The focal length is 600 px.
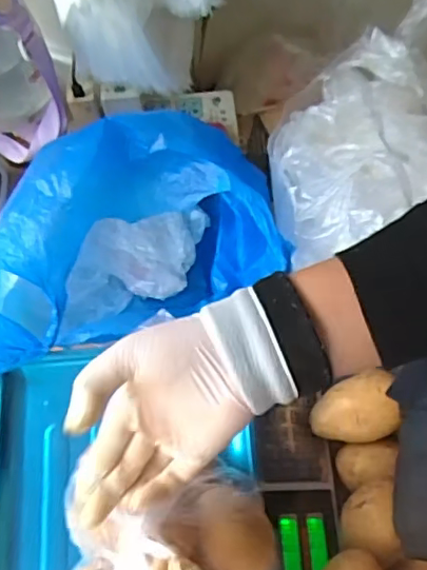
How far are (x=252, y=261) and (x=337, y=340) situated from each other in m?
0.282

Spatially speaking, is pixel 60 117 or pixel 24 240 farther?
pixel 60 117

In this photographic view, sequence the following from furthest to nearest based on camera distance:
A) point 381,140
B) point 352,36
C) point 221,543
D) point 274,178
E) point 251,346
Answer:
point 352,36 → point 274,178 → point 381,140 → point 221,543 → point 251,346

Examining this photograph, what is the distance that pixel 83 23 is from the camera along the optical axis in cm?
56.9

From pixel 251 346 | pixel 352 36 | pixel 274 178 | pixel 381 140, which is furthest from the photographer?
pixel 352 36

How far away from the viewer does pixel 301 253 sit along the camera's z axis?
1.949 feet

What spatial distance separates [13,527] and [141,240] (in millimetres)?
320

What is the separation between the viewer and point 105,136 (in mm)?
605

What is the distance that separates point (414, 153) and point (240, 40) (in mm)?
604

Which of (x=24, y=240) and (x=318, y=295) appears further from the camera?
(x=24, y=240)

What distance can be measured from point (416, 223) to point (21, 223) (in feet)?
1.158

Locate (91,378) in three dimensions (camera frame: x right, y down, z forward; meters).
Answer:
(-0.072, 0.056, 0.357)

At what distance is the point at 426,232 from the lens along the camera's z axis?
14.76 inches

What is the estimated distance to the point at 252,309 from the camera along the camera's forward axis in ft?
1.171

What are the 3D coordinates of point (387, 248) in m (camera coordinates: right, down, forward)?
(0.111, -0.023, 0.383)

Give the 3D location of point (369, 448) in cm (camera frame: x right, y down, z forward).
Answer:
(15.9, 16.7, 60.3)

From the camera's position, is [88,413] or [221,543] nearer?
[88,413]

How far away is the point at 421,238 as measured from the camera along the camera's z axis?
37.4 centimetres

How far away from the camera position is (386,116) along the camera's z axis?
1.892ft

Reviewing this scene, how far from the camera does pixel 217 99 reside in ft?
2.685

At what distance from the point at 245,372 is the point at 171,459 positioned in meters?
0.105

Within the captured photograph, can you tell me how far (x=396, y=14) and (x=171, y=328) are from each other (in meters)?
0.837

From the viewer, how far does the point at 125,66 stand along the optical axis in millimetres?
621
